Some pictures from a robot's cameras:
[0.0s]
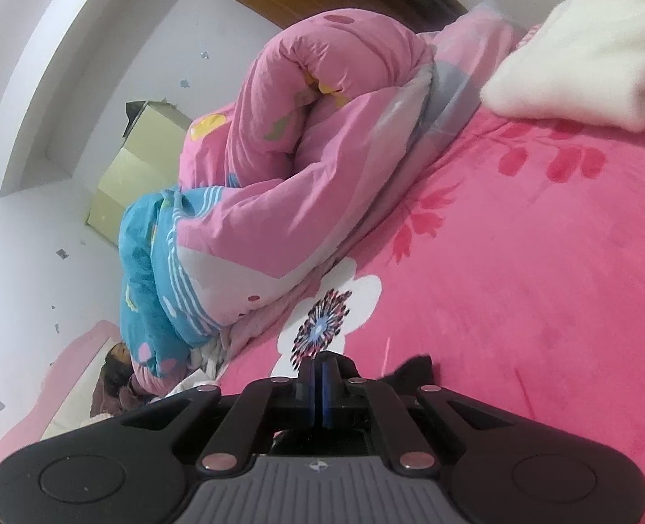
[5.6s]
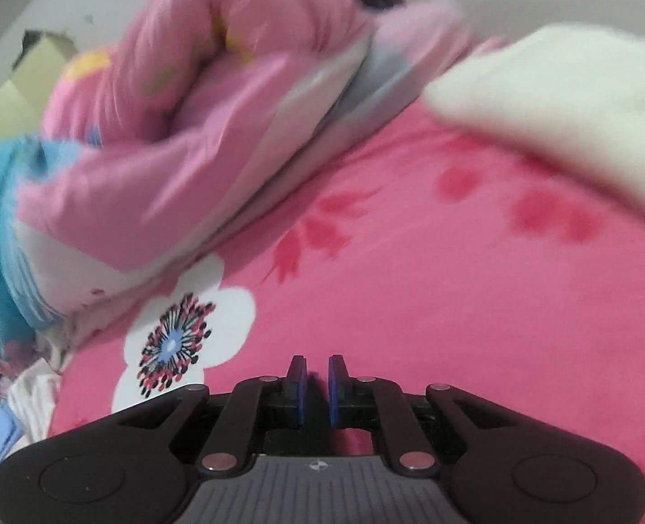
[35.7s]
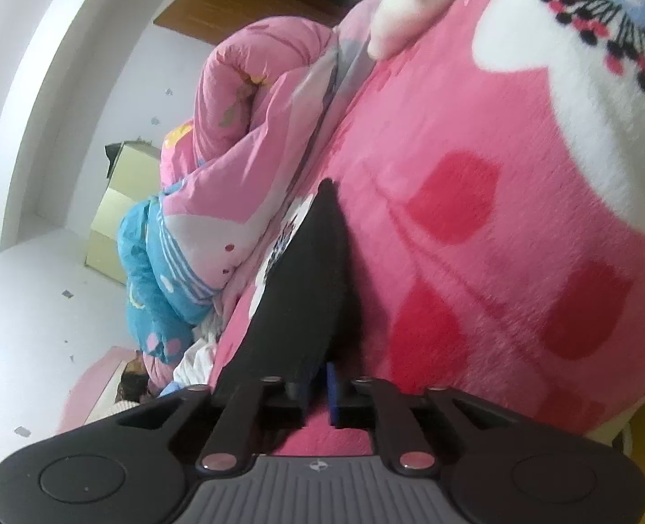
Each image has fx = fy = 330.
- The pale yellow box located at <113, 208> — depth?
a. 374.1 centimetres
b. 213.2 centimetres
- b.
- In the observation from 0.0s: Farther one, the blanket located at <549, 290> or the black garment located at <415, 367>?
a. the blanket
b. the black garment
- b.
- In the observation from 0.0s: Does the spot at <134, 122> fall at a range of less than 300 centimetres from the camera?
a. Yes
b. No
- a.
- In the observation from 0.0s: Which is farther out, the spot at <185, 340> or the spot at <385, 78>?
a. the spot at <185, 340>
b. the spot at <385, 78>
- a.
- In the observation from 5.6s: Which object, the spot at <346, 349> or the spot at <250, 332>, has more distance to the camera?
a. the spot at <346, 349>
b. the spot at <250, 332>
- b.
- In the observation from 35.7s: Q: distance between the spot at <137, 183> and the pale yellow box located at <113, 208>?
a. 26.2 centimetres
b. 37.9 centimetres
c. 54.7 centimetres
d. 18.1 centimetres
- a.
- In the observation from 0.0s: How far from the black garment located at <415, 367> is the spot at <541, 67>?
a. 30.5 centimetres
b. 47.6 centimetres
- a.
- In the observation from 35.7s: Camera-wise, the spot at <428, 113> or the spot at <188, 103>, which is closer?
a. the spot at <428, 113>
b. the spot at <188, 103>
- a.
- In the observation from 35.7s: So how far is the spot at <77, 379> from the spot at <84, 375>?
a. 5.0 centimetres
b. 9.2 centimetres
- a.
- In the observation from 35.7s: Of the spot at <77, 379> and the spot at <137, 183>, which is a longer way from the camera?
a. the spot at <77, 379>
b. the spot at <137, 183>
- b.
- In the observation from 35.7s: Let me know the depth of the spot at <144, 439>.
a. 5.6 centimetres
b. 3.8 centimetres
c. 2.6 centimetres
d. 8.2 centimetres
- a.
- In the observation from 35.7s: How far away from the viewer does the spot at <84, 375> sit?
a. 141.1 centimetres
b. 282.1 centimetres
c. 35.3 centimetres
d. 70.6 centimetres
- a.
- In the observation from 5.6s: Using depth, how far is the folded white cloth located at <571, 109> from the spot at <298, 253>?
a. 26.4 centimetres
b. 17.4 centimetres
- a.
